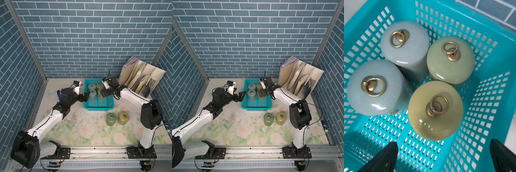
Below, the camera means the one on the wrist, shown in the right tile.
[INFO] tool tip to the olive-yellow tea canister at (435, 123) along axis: 3 cm
